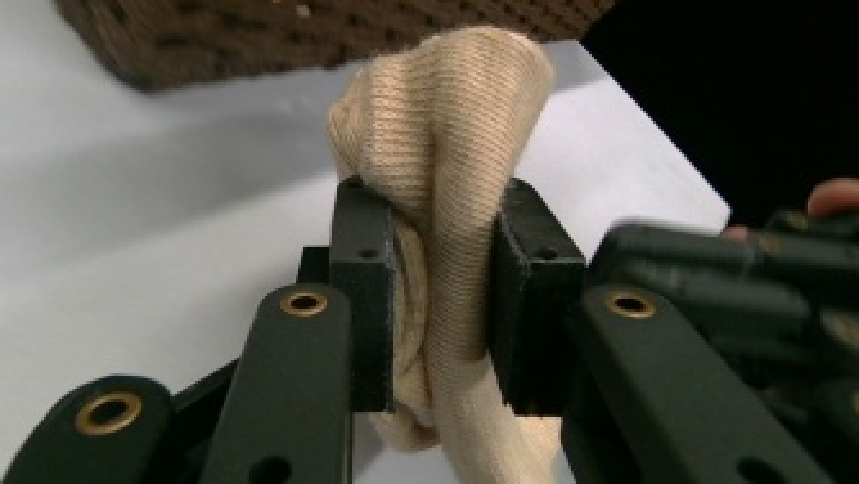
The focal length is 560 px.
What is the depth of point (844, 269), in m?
0.13
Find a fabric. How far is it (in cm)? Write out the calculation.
Location: (443, 199)
Opposite edges: (438, 38), (447, 457)
Size in the image = sqrt((447 - 438)^2 + (457 - 38)^2) = 419 px
Actual size: about 7.3 cm
Depth = focal length * actual size / size in the image = 560 * 7.3 / 419 = 9.8 cm
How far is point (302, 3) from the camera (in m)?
0.17
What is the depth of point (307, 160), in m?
0.18
